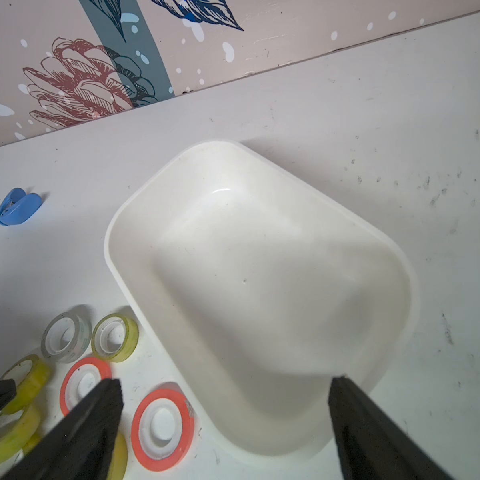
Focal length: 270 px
| TCP correction for the yellow roll at 9,431 | Left by 19 cm, down by 16 cm |
| gripper tip distance to the yellow tape at 31,371 | 26 cm |
| gripper approach distance the yellow roll at 9,431 | 8 cm |
